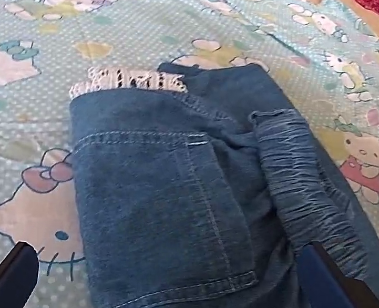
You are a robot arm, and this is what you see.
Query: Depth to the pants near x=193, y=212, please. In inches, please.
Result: 6.0 inches
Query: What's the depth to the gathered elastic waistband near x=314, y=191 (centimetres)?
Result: 16.2 centimetres
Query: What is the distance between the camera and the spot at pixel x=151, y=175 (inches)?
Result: 6.5 inches
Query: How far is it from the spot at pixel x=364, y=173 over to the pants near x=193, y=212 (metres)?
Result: 0.192 metres
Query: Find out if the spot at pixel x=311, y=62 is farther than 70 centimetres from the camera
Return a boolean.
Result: false
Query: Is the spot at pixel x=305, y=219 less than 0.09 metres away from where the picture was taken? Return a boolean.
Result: false
